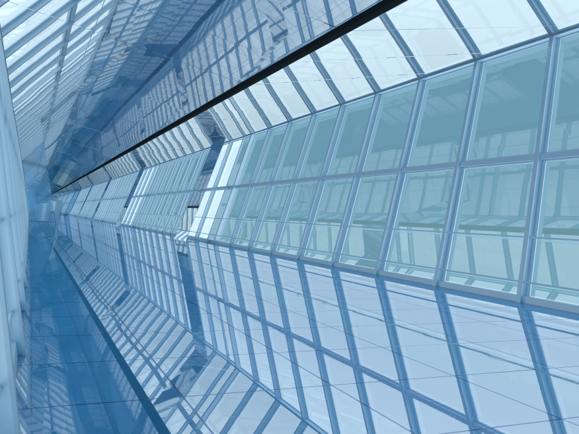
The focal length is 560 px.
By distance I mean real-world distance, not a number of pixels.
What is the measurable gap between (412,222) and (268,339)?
126 ft

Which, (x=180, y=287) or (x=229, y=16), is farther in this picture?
(x=180, y=287)

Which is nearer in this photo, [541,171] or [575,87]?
[541,171]

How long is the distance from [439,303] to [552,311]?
4.88ft

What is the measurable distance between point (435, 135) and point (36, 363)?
4376 cm

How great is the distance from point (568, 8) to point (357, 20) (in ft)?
10.6

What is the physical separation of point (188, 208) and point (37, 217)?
6.30m

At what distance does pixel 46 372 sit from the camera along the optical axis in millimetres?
4256

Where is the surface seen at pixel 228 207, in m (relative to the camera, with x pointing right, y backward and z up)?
(-2.51, -24.10, 0.41)

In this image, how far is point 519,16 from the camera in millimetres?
7870

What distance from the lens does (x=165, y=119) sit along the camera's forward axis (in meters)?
16.2

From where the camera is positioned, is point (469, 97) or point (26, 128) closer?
point (469, 97)

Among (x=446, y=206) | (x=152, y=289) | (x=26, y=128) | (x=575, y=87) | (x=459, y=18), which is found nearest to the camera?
(x=459, y=18)

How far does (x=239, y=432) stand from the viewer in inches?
132

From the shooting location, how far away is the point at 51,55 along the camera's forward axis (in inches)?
471

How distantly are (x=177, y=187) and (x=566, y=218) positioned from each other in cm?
3478

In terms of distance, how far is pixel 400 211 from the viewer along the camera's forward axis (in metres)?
42.3

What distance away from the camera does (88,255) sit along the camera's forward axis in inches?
569

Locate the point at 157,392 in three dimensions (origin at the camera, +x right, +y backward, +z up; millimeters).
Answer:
(-806, -3946, -1010)

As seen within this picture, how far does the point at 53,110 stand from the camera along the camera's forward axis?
19.0 metres

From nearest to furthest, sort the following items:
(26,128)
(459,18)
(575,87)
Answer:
(459,18), (26,128), (575,87)

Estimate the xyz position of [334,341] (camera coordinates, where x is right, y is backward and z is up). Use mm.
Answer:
(406, -5707, -1065)

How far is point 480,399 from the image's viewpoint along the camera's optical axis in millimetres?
4135
